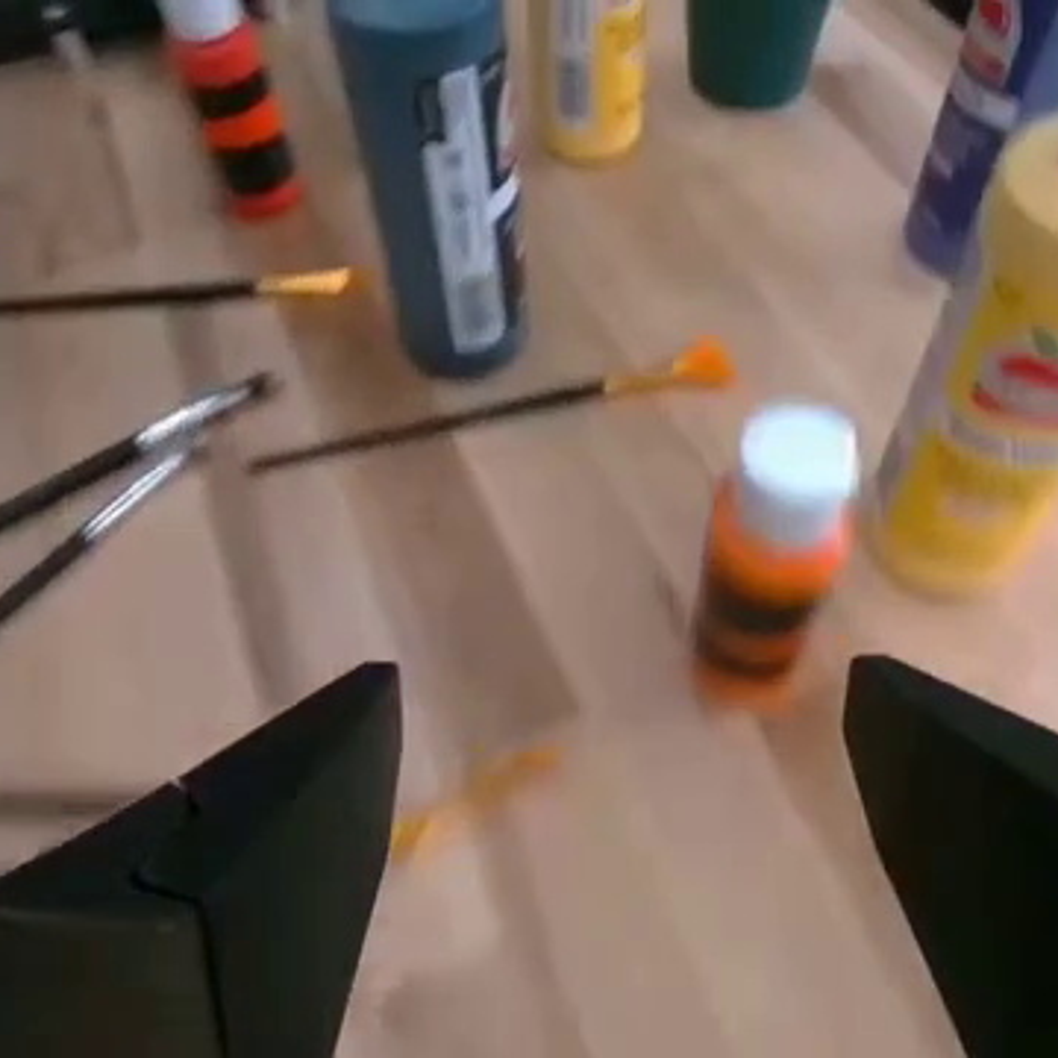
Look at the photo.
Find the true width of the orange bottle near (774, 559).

3cm

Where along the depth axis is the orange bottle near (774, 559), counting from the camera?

22cm

